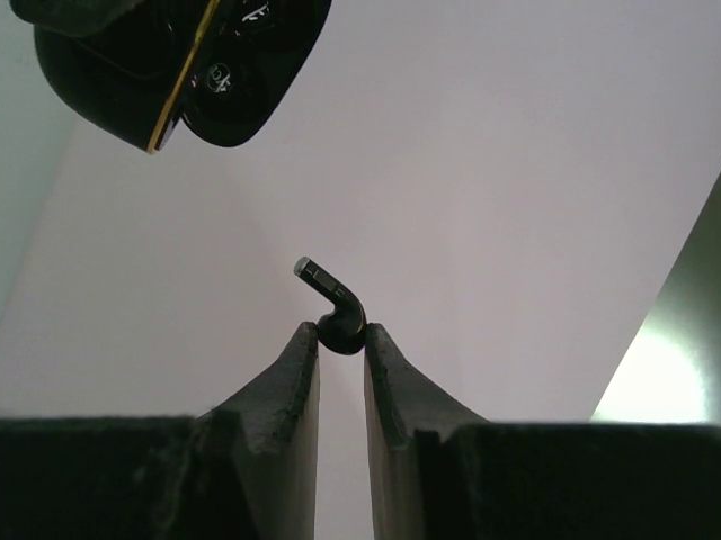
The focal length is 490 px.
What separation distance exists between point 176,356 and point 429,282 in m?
0.385

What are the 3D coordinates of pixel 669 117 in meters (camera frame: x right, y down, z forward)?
(0.471, -0.232, 0.749)

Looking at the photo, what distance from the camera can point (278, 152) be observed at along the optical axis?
0.664 m

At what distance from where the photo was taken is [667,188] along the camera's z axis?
77.0 cm

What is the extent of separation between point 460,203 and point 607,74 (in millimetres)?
288

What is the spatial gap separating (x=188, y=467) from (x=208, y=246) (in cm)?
66.5

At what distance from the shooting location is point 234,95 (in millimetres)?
119

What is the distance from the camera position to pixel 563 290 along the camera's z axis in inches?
30.32

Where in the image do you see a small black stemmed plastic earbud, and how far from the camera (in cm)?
(332, 298), 14.4 cm

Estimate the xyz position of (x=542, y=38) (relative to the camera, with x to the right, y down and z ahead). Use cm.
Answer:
(25.9, -33.0, 69.6)

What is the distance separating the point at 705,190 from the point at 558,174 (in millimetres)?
256

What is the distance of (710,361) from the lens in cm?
136.1

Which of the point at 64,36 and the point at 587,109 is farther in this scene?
the point at 587,109

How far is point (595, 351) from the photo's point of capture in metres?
0.799

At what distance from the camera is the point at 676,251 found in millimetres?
791

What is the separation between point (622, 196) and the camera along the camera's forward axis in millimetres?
758

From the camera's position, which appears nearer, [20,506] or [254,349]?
[20,506]
